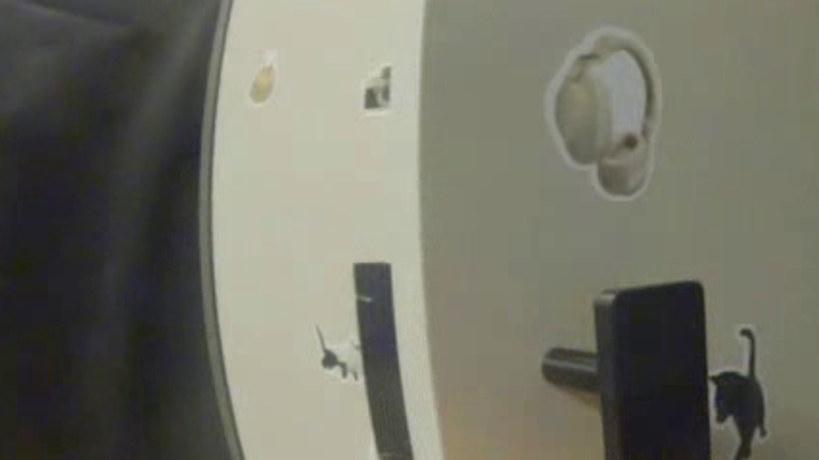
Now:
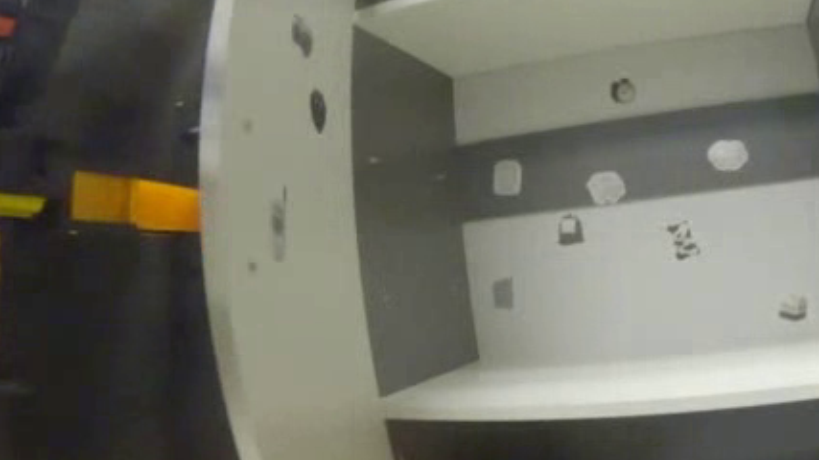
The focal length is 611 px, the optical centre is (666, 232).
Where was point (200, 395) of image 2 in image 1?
[166, 434]
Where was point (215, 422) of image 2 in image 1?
out of view
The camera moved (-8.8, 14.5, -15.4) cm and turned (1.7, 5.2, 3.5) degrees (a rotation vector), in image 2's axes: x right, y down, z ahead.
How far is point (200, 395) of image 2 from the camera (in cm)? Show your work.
In image 1: (166, 434)
Lens distortion: too large to triangulate
Depth by eye ≈ 78.6 cm
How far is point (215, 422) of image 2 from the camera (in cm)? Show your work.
In image 1: out of view, so can't triangulate
Depth by eye ≈ 78.8 cm
